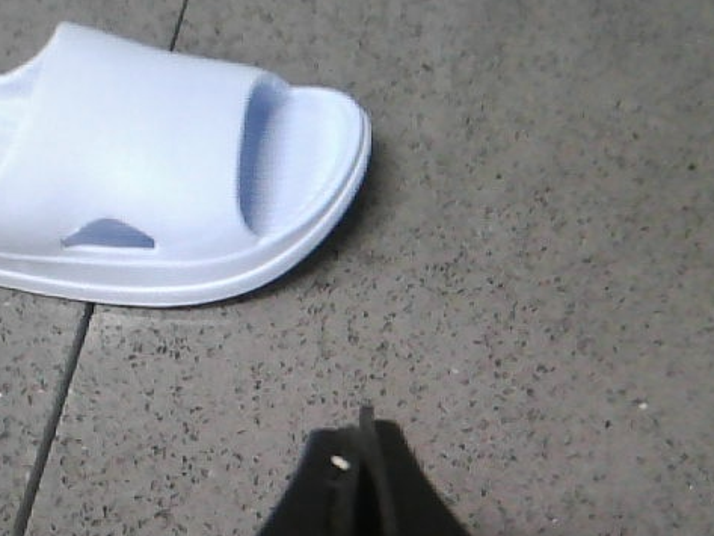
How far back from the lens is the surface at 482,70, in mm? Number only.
353
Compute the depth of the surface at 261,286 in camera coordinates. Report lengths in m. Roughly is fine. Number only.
0.28
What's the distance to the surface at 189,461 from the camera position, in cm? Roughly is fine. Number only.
24
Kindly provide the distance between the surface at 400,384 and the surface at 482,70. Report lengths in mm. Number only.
168
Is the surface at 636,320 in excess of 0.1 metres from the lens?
yes
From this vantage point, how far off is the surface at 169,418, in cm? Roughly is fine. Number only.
25
